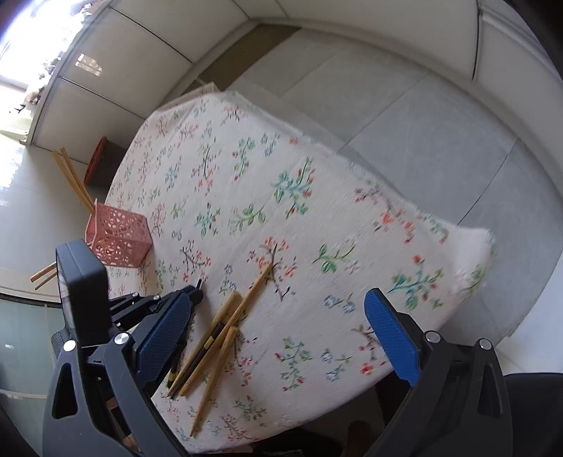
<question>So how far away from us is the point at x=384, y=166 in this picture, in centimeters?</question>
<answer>From the lens, the point at x=384, y=166 is about 40.5 cm away.</answer>
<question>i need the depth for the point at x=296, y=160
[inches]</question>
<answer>The point at x=296, y=160 is at a depth of 7.8 in.</answer>
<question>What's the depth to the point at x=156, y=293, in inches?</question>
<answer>The point at x=156, y=293 is at a depth of 10.9 in.</answer>
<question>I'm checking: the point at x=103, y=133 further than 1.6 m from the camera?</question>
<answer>No</answer>
